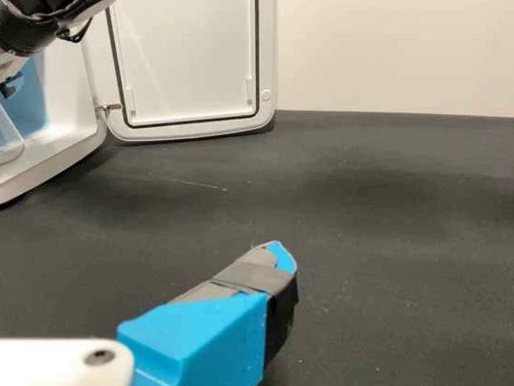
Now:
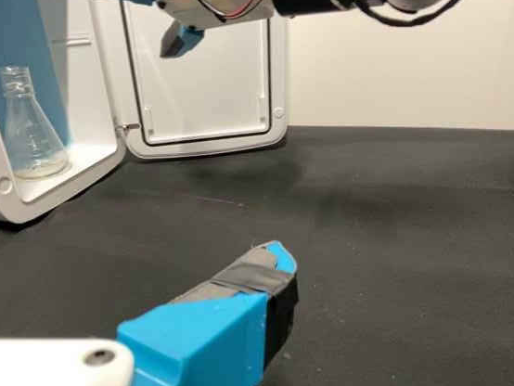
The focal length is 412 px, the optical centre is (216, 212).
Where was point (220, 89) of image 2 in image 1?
[205, 69]
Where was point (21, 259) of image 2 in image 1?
out of view
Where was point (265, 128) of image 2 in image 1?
[252, 111]
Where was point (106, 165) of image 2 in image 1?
[85, 147]
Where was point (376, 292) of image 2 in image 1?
[362, 281]
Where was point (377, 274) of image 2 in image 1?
[363, 261]
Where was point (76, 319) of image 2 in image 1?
[46, 308]
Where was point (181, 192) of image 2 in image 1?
[163, 176]
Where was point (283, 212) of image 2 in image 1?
[268, 198]
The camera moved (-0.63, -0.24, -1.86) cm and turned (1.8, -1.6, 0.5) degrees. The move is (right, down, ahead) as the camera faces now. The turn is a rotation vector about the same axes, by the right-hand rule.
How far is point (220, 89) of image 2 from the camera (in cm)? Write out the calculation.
Match in image 1: (205, 69)
Lens distortion: small
With the camera's turn undone = (205, 69) rotated by (-1.8, 1.6, -0.5) degrees = (215, 83)
Disparity in y = 83 − 89 = -6 px, too small to triangulate
Estimated depth ≈ 65.0 cm
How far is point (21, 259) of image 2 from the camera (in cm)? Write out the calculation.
Match in image 1: out of view, so can't triangulate
Estimated depth ≈ 42.9 cm
